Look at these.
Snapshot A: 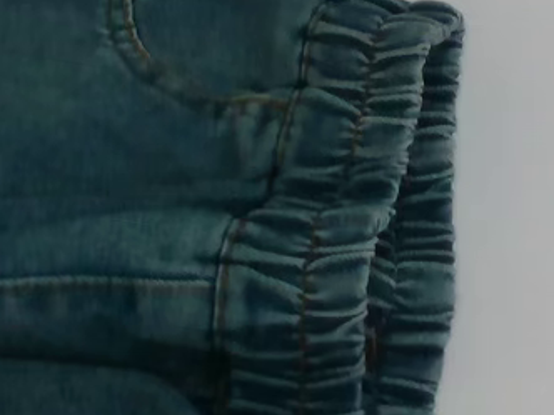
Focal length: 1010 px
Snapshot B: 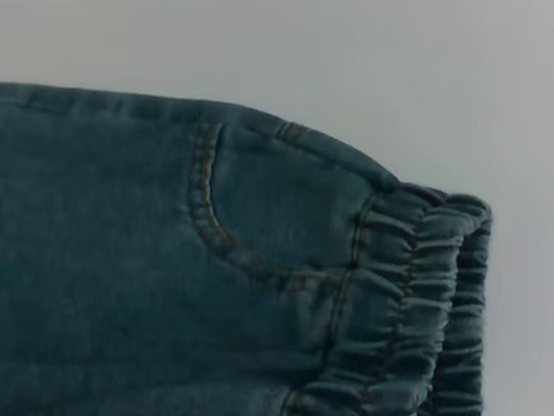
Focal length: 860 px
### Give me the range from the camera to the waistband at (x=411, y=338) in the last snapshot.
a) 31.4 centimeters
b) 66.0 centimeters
a) 31.4 centimeters

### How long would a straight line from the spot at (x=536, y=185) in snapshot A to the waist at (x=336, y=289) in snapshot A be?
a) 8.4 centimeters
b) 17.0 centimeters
a) 8.4 centimeters

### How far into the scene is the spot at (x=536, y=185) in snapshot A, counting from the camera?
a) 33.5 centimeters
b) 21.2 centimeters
a) 33.5 centimeters

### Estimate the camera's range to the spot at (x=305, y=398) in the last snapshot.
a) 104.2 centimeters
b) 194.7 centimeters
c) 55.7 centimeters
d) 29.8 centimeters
d) 29.8 centimeters

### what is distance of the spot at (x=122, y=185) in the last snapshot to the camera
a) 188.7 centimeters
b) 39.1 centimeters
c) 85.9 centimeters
b) 39.1 centimeters

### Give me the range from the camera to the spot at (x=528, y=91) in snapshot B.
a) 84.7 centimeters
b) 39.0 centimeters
b) 39.0 centimeters

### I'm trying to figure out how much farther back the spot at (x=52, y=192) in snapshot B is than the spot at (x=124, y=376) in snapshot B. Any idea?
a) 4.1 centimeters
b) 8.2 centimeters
b) 8.2 centimeters

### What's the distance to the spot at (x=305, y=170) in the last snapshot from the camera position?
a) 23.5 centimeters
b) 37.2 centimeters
b) 37.2 centimeters

